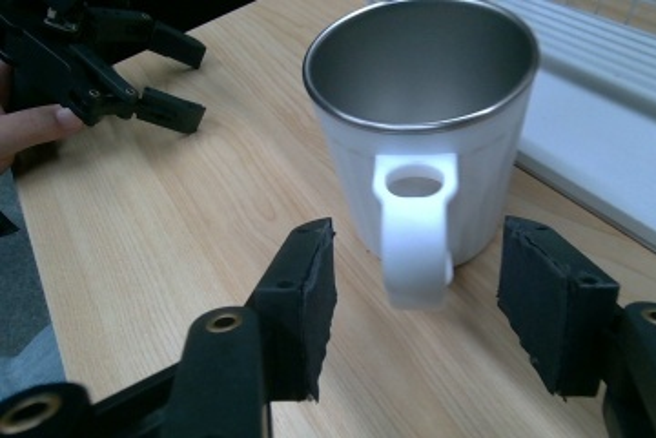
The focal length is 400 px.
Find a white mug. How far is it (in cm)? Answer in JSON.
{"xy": [420, 68], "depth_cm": 18.6}
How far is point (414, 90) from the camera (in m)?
0.188
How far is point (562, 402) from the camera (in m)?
0.164
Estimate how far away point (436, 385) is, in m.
0.173
